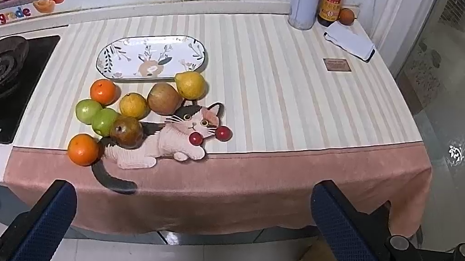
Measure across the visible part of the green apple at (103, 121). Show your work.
True size: about 6.0 cm
Opposite edges: (97, 134), (110, 108)
Apparent size = sqrt((110 - 97)^2 + (134 - 108)^2) = 29 px
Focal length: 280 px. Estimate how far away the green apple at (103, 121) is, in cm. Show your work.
Distance from the camera = focal length * true size / apparent size = 280 * 6.0 / 29 = 57.9 cm
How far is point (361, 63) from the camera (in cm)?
69.2
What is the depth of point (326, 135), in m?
0.558
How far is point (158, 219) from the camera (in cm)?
58.4
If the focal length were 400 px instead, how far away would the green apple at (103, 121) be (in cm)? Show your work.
Distance from the camera = focal length * true size / apparent size = 400 * 6.0 / 29 = 82.8 cm
